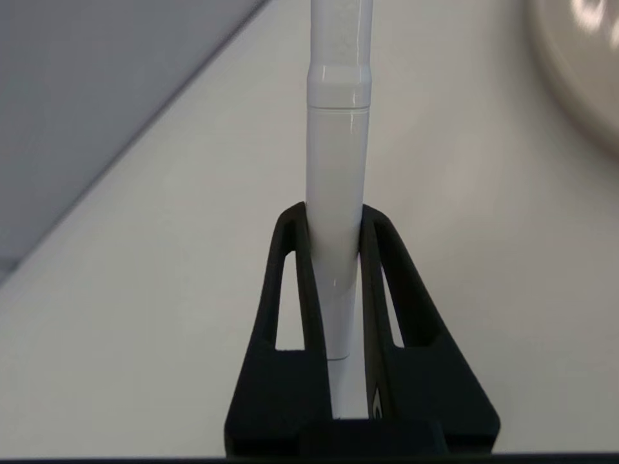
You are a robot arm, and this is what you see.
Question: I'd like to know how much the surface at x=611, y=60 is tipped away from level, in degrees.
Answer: 11°

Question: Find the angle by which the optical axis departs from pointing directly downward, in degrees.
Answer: 15°

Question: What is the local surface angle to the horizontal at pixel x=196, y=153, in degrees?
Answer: 0°

